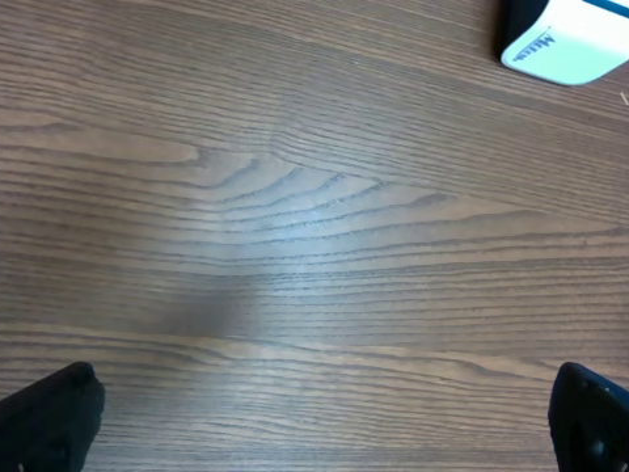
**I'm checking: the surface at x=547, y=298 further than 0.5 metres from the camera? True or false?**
False.

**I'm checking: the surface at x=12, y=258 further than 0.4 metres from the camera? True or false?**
False.

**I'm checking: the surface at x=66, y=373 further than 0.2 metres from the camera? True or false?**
False.

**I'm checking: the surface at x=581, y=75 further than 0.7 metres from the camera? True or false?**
False.

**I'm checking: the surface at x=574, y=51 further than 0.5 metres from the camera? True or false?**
False.

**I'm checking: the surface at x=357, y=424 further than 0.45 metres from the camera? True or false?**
False.

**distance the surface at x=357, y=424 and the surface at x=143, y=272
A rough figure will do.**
0.18 metres.

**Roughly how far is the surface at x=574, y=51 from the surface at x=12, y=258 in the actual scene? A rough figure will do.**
0.40 metres.

